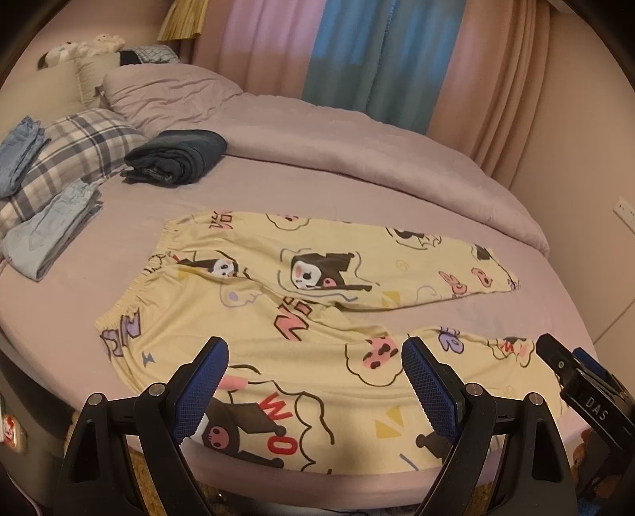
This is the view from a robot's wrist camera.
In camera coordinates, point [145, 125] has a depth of 55.5cm.
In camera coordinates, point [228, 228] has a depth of 35.5cm.
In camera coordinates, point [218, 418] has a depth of 16.7cm.
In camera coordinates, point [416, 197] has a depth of 64.1cm.
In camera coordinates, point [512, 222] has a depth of 61.5cm.
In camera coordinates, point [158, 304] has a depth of 23.1cm.
